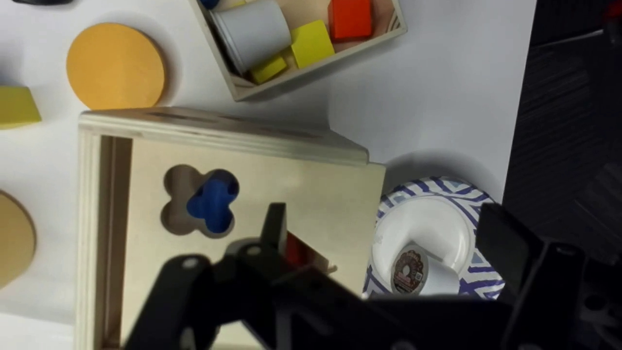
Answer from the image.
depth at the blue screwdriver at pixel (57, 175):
No blue screwdriver in this image.
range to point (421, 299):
9.6 cm.
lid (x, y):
(320, 194)
